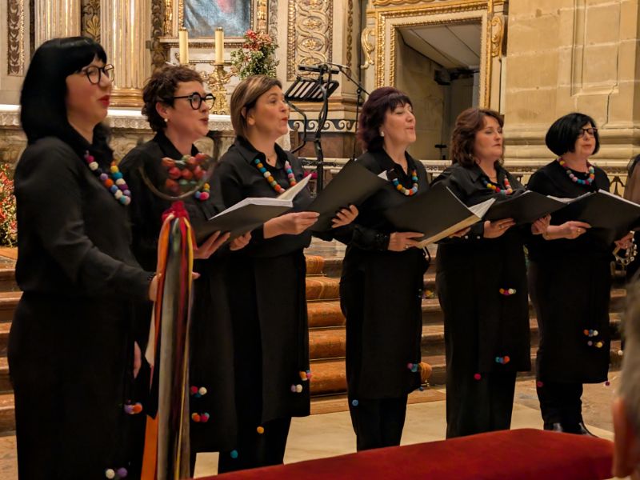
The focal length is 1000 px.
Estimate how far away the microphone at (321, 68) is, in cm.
893.0
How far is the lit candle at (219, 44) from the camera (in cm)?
801.6
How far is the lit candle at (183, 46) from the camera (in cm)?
772.7
